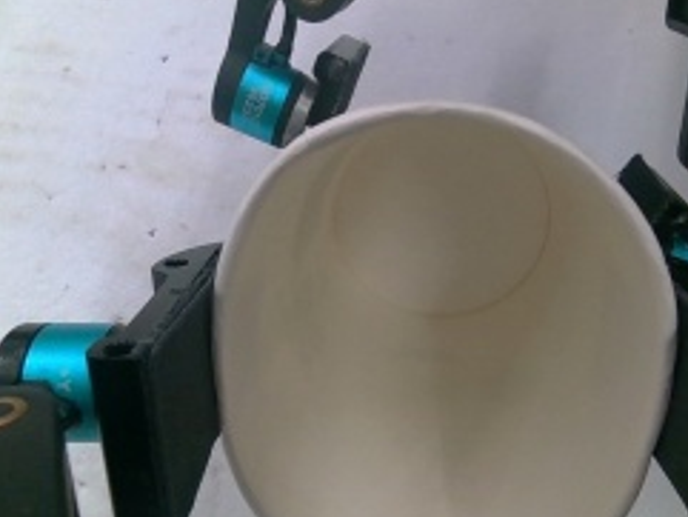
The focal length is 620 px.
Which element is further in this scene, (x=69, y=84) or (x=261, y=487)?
(x=69, y=84)

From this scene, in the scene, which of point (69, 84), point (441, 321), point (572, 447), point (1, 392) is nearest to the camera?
point (1, 392)

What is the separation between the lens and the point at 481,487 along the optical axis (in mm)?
98

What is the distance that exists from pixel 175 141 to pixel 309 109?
4.52 inches

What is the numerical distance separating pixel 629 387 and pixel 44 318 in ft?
0.574

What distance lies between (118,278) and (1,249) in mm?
40

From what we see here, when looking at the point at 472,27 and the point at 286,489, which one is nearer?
the point at 286,489

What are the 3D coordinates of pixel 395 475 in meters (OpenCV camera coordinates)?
(0.009, 0.036, 0.103)

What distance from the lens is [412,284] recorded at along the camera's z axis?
0.141m

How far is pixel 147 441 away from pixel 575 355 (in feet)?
0.220

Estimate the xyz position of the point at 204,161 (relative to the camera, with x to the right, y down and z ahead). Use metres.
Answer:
(-0.048, -0.033, 0.217)

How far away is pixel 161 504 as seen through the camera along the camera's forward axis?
0.076 meters

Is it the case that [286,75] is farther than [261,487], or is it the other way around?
[286,75]

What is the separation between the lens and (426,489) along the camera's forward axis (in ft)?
0.330

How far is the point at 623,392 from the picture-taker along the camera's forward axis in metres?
0.088

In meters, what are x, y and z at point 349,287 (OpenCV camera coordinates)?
(0.001, 0.006, 0.137)

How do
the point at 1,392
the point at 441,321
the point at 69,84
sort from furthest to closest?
the point at 69,84 > the point at 441,321 > the point at 1,392

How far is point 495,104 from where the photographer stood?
0.742 feet

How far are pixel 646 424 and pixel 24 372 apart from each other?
0.083 meters

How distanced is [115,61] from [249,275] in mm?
170

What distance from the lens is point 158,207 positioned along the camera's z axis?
0.211 m

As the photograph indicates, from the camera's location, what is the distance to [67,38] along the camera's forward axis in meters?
0.235

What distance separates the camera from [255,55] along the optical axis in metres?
0.114
